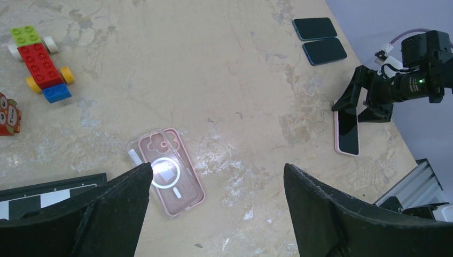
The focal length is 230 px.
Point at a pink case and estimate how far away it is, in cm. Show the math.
Position in the image: (177, 187)
Edge pixels: (148, 134), (189, 207)
Span in the image = sqrt((189 - 148)^2 + (207 - 134)^2) = 84 px
Actual span ≈ 15.4 cm
Depth = focal length * actual span / span in the image = 230 * 15.4 / 84 = 42.2 cm
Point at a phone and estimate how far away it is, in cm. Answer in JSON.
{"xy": [315, 29], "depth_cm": 67.4}
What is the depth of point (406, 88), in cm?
43.9
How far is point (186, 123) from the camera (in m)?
0.461
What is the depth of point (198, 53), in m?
0.517
